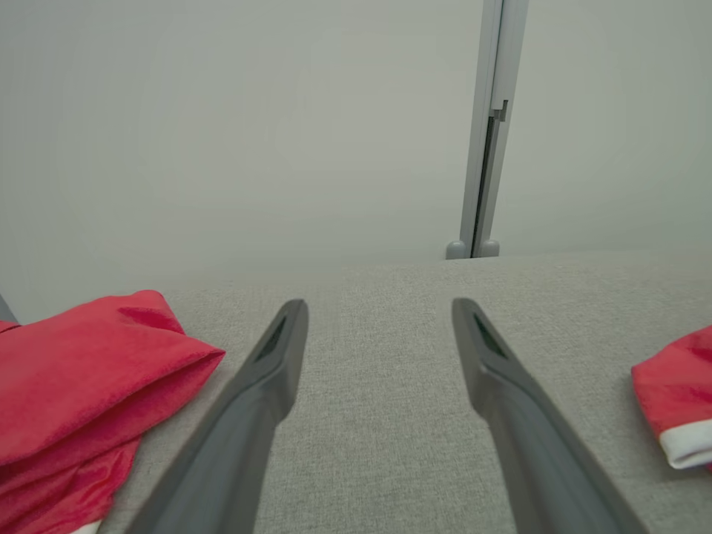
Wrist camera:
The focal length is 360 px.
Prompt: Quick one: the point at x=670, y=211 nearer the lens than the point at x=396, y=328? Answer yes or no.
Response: no

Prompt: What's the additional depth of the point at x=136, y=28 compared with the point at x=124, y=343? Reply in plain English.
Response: Around 336 mm deeper.

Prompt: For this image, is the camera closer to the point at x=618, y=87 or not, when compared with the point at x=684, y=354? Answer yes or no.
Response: no

